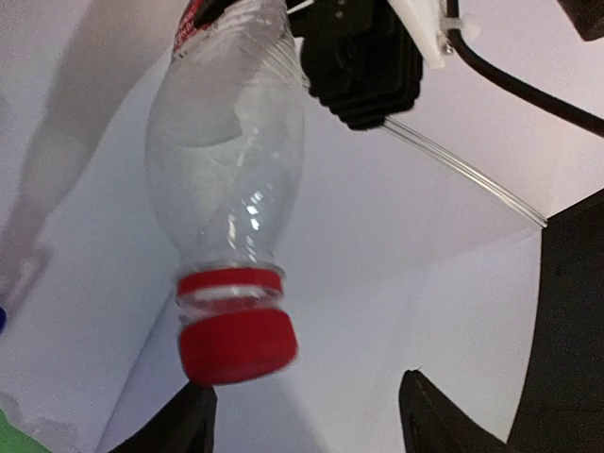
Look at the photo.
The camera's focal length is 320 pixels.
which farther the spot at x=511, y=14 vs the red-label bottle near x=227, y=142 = spot at x=511, y=14
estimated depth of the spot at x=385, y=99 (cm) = 8
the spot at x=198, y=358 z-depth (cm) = 7
